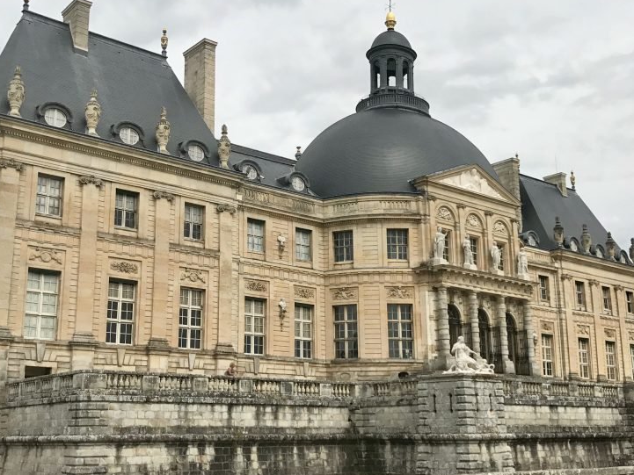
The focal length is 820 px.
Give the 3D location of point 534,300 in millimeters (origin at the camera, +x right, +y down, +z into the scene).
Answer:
(13620, 3976, 52067)

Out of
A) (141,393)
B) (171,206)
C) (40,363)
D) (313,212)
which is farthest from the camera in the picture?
(313,212)

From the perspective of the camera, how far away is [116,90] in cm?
3679

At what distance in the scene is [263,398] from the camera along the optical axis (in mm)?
28378

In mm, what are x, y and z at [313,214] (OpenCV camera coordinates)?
(-182, -1158, 41651)

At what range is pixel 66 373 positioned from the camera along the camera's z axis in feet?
82.2

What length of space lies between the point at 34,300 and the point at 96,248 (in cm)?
321

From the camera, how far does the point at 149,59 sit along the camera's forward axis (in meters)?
40.0

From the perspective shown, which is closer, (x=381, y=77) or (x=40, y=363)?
(x=40, y=363)

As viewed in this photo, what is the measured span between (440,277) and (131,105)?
660 inches

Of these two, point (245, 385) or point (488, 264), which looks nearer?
point (245, 385)

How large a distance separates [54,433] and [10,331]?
20.2 ft

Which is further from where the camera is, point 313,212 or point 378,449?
point 313,212

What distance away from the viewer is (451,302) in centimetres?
4116

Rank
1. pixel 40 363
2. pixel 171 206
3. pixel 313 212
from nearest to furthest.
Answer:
pixel 40 363
pixel 171 206
pixel 313 212

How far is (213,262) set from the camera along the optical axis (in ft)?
118

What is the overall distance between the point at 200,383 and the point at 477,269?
20.6 metres

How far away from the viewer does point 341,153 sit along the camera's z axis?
43.8 meters

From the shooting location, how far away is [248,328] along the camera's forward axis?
124 ft

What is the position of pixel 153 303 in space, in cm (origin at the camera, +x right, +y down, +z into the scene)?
(-672, 271, 3352)

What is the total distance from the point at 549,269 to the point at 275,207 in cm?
2218

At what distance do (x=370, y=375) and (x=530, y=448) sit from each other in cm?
968

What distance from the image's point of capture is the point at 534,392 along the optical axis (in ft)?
108
